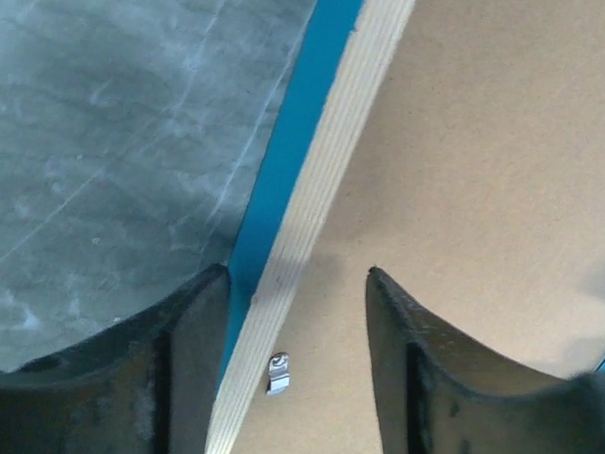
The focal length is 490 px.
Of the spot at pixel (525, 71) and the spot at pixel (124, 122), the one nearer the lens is the spot at pixel (124, 122).
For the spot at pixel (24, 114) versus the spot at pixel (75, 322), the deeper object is the spot at pixel (75, 322).
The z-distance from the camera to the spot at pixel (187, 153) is 135 mm.
